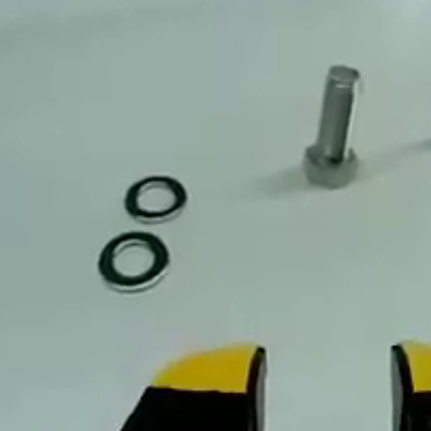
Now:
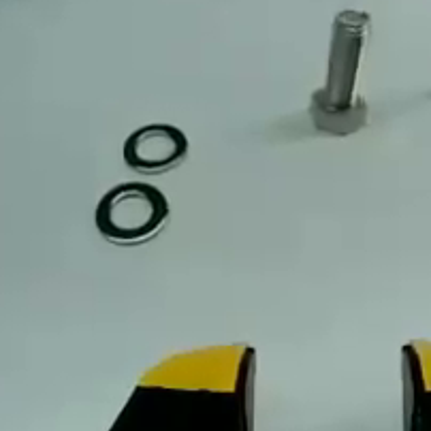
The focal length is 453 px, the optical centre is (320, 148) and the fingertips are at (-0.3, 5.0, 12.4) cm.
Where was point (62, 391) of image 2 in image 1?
[63, 426]
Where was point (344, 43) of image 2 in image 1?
[336, 100]
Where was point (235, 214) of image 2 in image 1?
[234, 264]
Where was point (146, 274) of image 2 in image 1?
[147, 319]
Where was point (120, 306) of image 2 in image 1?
[123, 349]
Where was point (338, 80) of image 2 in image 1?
[330, 134]
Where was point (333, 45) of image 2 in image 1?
[325, 102]
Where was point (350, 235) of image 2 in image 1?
[344, 283]
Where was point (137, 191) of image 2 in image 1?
[139, 240]
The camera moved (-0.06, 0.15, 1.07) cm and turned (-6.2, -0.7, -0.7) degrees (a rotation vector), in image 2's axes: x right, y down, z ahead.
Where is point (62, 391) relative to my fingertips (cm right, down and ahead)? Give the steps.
In image 1: (63, 426)
Lens distortion: too large to triangulate
Depth ≈ 13.7 cm
Right of the camera ≈ -10.1 cm
Down from the camera ≈ 9.5 cm
From the fingertips = (right, down, depth) - fingertips = (-10.1, 9.5, 13.7) - (-0.3, 5.0, 12.4) = (-9.8, 4.5, 1.3) cm
Would the fingertips close on that exact spot? no
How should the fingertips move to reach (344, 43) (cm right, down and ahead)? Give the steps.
In image 1: (336, 100)
Lens distortion: small
With the camera's turn undone = (336, 100) rotated by (6.2, 0.7, 0.7) degrees = (343, 50)
Parallax in y = 50 - 43 = 7 px, too small to triangulate
Depth ≈ 22.5 cm
Right of the camera = (x - centre x) × depth / focal length = (344 - 320) × 22.5 / 453 = 1.2 cm
Down from the camera = (y - centre y) × depth / focal length = (43 - 148) × 22.5 / 453 = -5.2 cm
From the fingertips = (right, down, depth) - fingertips = (1.2, -5.2, 22.5) - (-0.3, 5.0, 12.4) = (1.5, -10.2, 10.1) cm
Would the fingertips close on that exact spot? no
